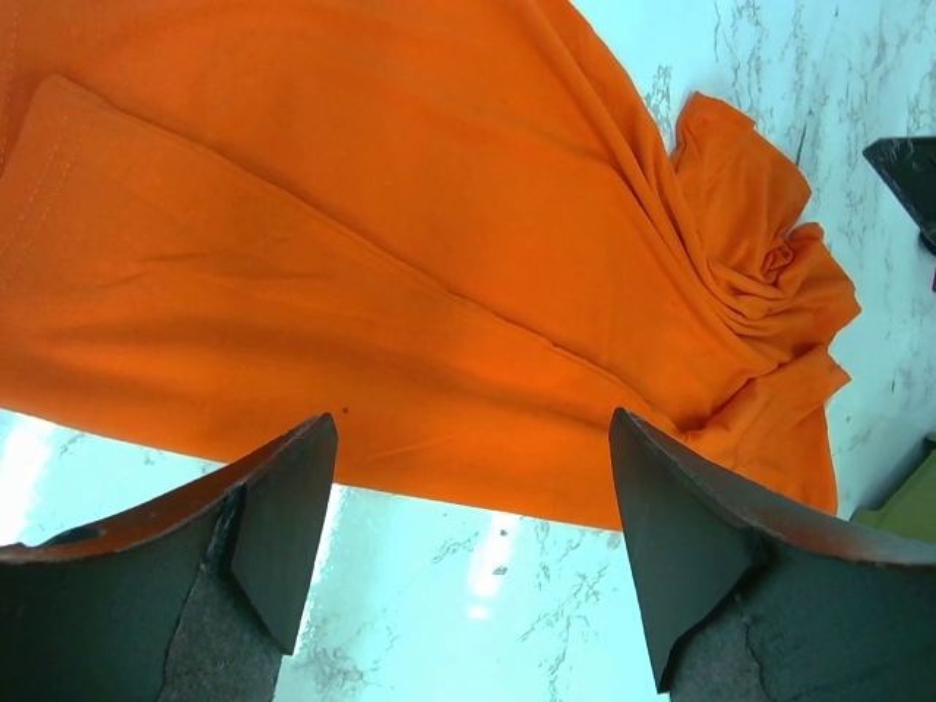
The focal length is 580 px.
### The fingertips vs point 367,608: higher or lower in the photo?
Higher

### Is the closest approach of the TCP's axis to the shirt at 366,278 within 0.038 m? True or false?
False

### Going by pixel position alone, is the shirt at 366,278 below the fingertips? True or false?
False

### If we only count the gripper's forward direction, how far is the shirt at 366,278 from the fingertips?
13.3 cm

